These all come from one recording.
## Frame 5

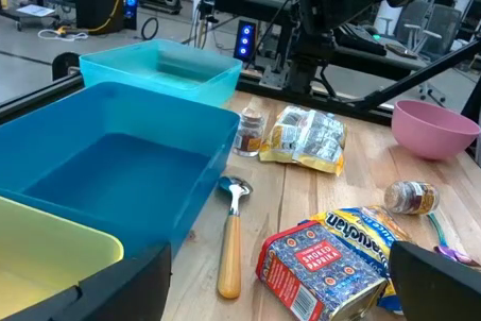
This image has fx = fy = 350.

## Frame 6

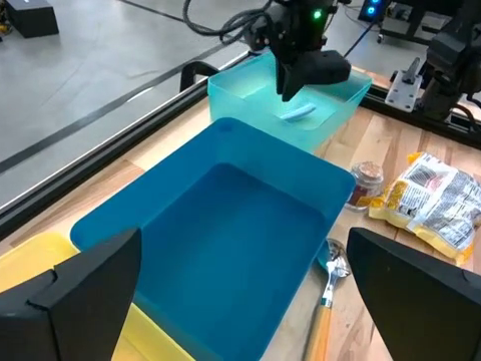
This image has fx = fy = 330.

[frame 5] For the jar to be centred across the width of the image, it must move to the left.
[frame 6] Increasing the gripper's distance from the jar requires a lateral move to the left.
